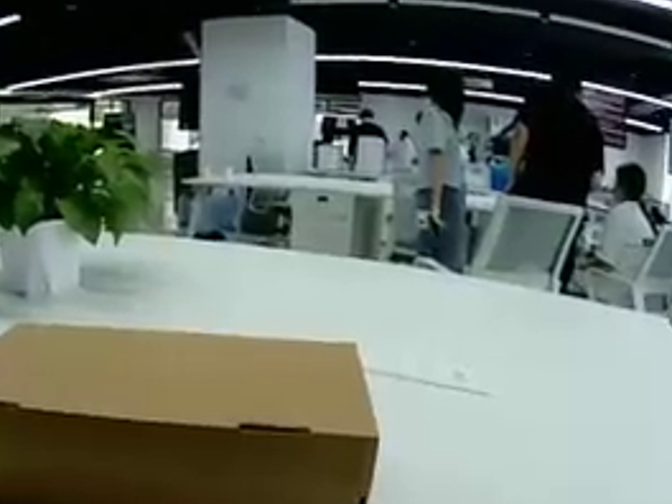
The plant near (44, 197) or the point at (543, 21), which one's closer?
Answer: The plant near (44, 197).
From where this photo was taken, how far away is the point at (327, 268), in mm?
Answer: Approx. 1123 millimetres.
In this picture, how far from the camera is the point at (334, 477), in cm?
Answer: Approx. 29.2 centimetres.
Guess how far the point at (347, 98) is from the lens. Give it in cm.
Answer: Approx. 654.0 centimetres.
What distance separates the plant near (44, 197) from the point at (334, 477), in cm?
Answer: Approx. 66.4 centimetres.
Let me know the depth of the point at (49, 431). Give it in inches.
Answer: Approx. 10.8 inches.
